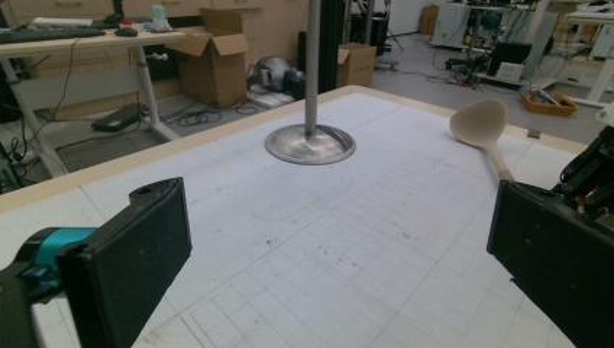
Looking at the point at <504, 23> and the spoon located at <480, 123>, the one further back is the point at <504, 23>.
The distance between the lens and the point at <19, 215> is 0.344 metres.
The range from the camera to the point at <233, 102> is 2.435 metres.
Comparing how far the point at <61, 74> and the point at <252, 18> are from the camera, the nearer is the point at <61, 74>.
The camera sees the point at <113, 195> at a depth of 0.382 metres.
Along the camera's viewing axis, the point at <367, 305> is 0.260 metres out.
